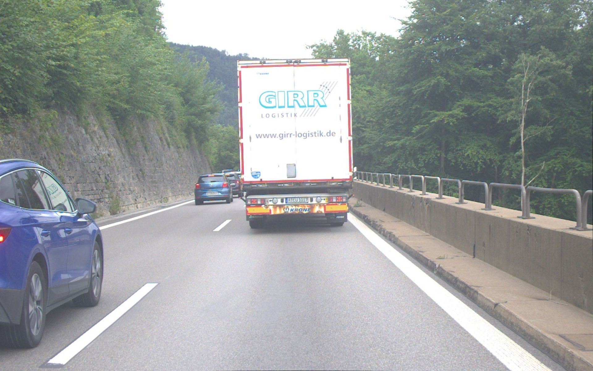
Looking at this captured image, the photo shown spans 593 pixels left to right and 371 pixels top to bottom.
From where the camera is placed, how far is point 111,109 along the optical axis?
42254 mm

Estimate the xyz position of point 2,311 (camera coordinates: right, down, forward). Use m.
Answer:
(-2.10, 0.93, 7.62)

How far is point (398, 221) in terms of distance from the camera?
25.5 metres

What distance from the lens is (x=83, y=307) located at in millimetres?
10556

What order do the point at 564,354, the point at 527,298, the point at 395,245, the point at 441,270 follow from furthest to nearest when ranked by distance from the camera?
the point at 395,245
the point at 441,270
the point at 527,298
the point at 564,354

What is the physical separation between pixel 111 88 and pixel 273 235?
18.0 meters

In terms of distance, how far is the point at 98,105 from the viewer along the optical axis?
40982 mm

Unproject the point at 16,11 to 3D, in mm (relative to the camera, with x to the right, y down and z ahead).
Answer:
(-7076, -4303, 26904)

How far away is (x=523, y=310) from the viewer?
1023 cm

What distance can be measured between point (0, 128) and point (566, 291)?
18.7 m

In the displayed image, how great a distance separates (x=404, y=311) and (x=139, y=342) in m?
3.19

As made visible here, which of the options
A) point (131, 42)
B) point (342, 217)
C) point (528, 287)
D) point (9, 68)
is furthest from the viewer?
point (131, 42)

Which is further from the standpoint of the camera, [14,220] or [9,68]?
[9,68]

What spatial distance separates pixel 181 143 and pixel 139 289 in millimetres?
55156

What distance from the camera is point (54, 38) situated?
28.9 metres

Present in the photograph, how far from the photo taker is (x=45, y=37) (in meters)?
27.5

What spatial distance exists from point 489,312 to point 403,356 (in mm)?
2671

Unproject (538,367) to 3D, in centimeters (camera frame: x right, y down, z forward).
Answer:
(186, 140, 805)

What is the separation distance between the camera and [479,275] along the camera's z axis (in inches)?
534

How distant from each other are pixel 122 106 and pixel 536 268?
34941 millimetres

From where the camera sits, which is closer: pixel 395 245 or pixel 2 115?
pixel 395 245

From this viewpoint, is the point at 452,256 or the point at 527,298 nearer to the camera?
the point at 527,298

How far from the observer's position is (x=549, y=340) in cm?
876
